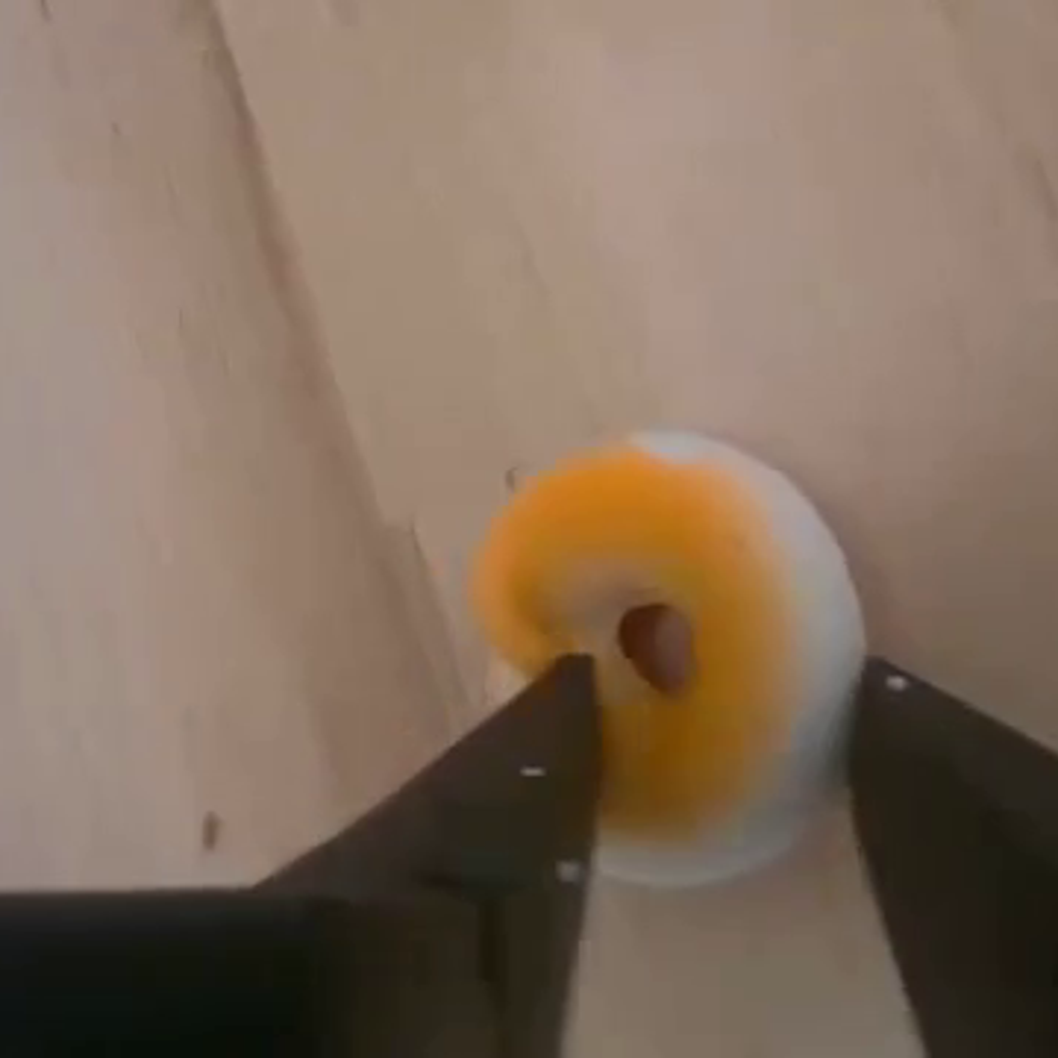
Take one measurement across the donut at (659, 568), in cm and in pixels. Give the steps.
True size ≈ 4.8 cm
Edges: (593, 450), (786, 847)
Size in the image = √((786 - 593)² + (847 - 450)²) = 441 px
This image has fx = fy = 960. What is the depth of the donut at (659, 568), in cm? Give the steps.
Distance = focal length · true size / size in the image = 960 · 4.8 / 441 = 10.4 cm
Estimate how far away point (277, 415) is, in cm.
13.5
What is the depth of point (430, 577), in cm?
12.7
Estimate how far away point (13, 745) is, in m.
0.150
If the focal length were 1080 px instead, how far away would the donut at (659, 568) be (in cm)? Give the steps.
Distance = focal length · true size / size in the image = 1080 · 4.8 / 441 = 11.8 cm
